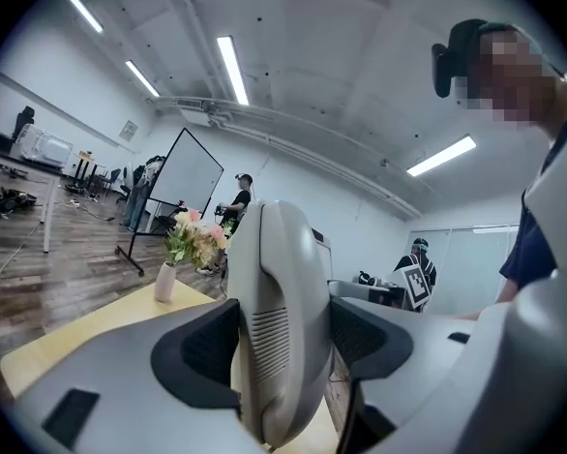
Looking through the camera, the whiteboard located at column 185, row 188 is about 6.0 feet away.
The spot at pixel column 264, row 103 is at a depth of 9.7 feet.
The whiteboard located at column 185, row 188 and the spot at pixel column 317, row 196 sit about 8.9 feet from each other.
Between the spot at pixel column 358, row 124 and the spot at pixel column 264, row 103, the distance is 7.4 feet.
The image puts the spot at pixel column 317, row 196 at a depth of 11.1 feet.
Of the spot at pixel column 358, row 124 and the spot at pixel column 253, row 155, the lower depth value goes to the spot at pixel column 358, row 124.
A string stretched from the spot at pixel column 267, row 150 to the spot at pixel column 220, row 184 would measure 4.8 feet.
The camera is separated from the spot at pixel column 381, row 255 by 10.4 feet.
